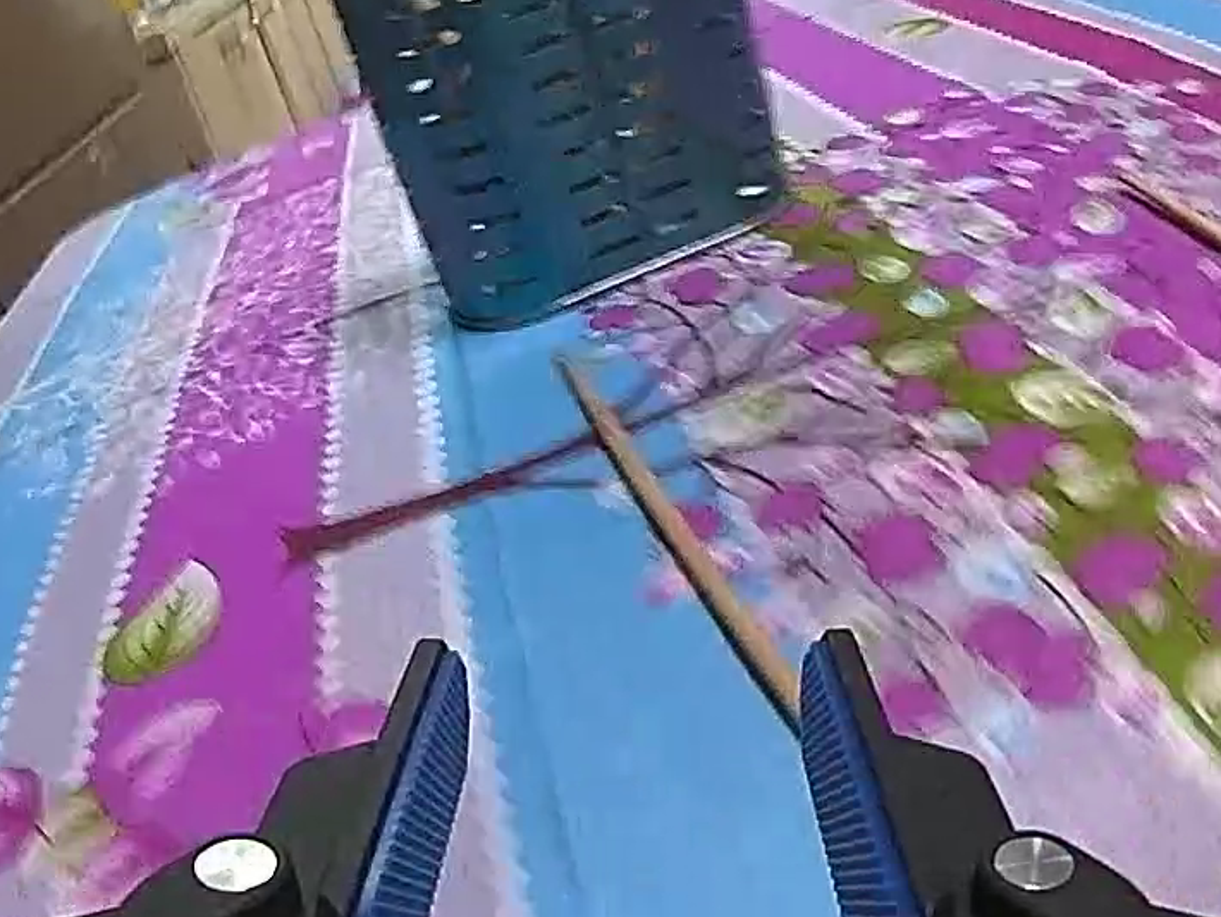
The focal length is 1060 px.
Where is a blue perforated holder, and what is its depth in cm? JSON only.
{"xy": [561, 62], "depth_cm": 35.4}
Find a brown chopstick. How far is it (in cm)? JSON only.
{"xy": [1211, 233], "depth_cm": 31.2}
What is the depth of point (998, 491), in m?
0.252
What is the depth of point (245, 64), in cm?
207.7
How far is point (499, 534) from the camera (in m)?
0.293
